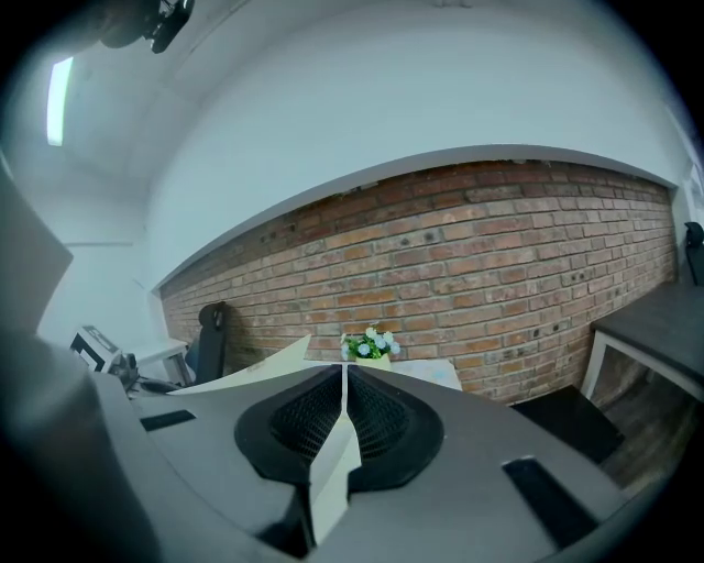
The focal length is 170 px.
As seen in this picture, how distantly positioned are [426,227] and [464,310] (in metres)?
0.323

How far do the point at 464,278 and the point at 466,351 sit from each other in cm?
27.0

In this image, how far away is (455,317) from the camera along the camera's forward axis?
0.523 metres

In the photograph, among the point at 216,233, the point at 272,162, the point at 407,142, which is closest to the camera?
the point at 407,142

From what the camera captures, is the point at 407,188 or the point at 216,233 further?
the point at 216,233

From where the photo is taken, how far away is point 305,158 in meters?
0.498

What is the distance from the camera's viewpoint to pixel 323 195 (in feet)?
1.851

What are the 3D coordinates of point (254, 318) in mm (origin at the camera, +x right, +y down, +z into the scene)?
(-525, 190, 832)

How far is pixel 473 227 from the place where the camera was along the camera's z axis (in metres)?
0.477

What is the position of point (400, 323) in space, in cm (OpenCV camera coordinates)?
(18.7, 14.8, 58.9)

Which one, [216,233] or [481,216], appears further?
[216,233]

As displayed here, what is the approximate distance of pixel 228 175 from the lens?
636 mm

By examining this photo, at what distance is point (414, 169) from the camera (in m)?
0.468

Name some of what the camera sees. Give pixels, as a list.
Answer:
- raised cover (259, 370)

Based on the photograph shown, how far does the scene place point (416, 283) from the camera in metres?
0.561

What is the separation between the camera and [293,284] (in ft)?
2.380

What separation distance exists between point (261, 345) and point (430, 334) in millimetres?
855

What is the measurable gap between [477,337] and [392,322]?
12.79 inches
